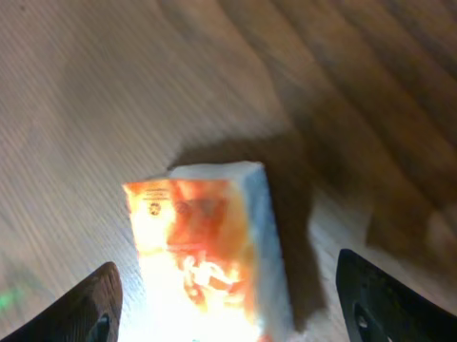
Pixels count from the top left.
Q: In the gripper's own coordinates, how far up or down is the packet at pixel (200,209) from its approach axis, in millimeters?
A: up: 19 mm
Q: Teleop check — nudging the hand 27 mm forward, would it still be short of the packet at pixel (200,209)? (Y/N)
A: N
